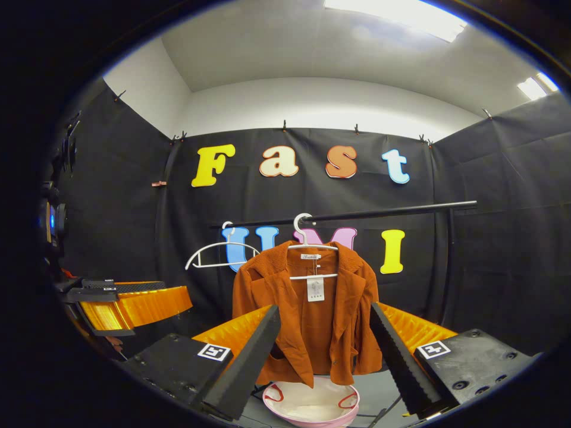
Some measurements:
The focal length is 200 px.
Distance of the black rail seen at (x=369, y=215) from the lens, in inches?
I'd say 14.9 inches.

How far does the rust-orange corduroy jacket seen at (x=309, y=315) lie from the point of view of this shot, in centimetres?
About 45.3 centimetres from the camera.

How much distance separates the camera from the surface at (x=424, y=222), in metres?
Depth: 0.956 metres.

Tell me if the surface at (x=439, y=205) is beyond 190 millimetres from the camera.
yes

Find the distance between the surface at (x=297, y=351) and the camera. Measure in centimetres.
Close to 37.9 centimetres.

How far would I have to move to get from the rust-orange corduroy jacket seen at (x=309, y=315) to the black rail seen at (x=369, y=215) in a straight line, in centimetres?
Just about 34.6 centimetres.

